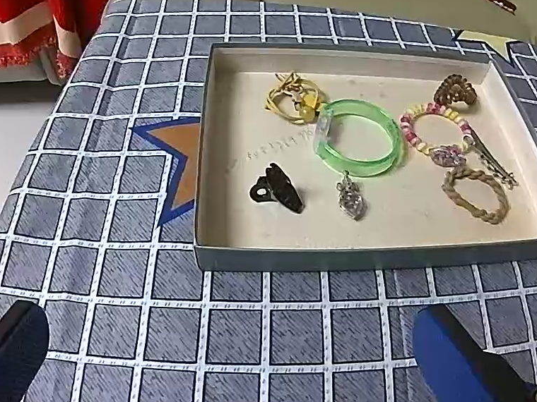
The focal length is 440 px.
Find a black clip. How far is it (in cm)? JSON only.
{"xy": [276, 185], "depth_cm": 30.7}
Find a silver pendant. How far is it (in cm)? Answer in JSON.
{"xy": [350, 202], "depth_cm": 31.5}
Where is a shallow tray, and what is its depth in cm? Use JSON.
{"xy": [409, 227], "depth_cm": 30.4}
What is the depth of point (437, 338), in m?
0.093
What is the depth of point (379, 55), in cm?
38.9
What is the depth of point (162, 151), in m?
0.358
